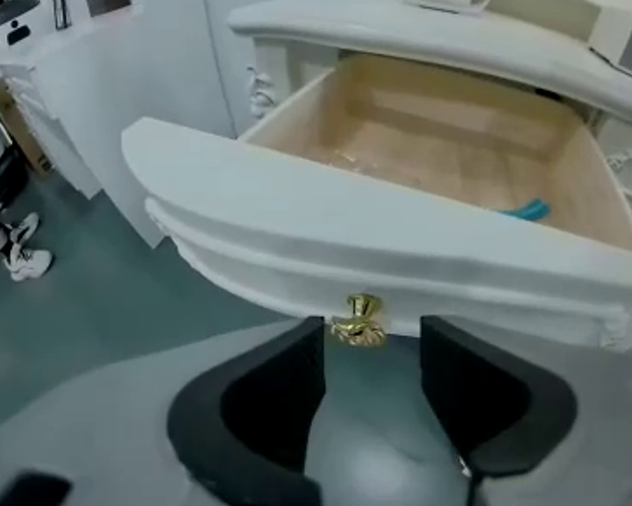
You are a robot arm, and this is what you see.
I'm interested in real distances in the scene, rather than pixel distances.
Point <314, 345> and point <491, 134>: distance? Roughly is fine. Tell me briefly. Around 333 mm, point to point.
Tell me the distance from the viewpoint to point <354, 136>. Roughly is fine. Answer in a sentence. It's 299 mm away.
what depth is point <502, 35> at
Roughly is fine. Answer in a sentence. I'd say 186 mm.
